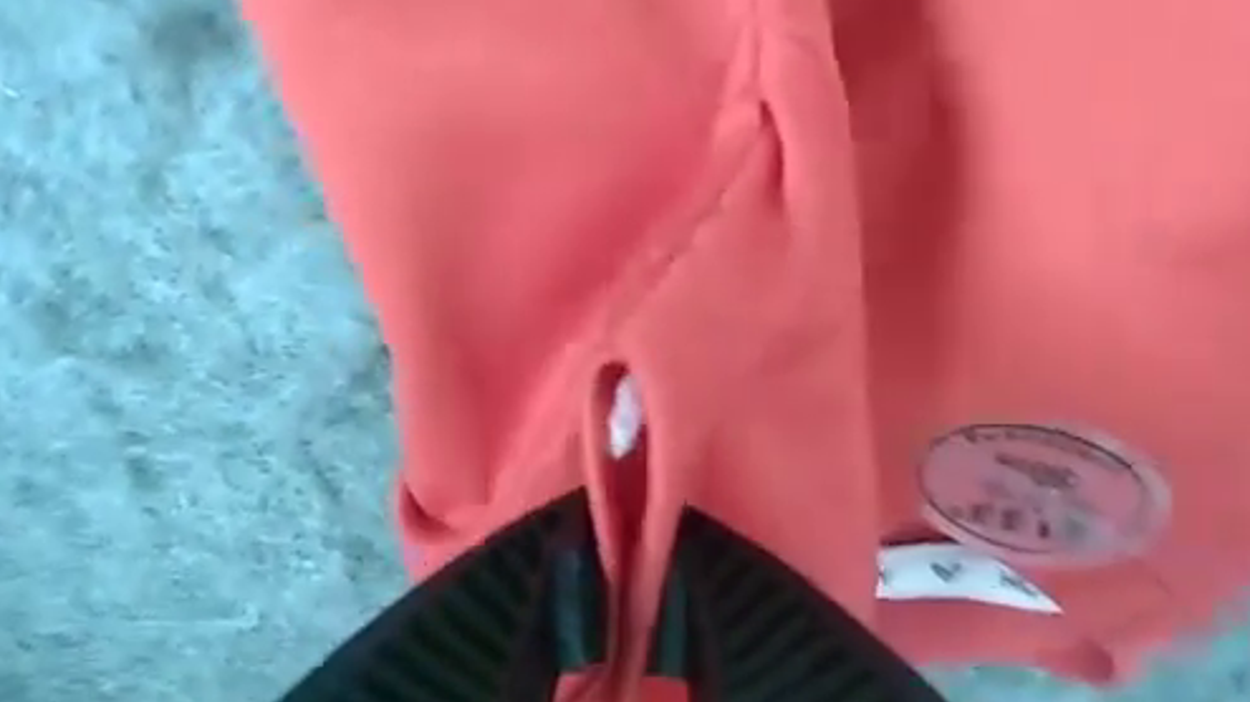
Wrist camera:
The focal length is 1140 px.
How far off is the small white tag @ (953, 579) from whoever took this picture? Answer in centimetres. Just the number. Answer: 18.9
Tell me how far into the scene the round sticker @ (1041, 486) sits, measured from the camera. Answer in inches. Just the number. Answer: 7.1
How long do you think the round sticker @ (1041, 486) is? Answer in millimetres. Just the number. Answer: 38
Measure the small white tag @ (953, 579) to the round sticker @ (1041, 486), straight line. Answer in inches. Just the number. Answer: 0.9
